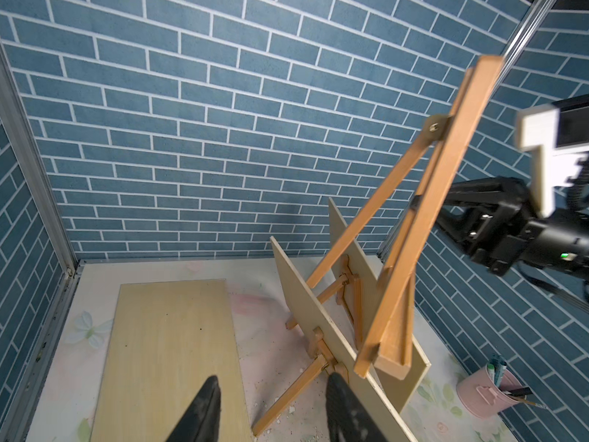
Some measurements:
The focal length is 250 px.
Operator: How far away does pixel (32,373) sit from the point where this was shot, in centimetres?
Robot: 47.5cm.
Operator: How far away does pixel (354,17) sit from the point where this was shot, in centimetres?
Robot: 61.0cm.
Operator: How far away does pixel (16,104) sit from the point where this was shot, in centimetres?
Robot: 46.6cm.
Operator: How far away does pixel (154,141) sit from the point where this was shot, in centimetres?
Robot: 60.3cm.
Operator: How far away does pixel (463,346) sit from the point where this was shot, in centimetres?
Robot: 89.1cm.
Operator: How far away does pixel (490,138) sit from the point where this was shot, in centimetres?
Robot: 84.8cm.
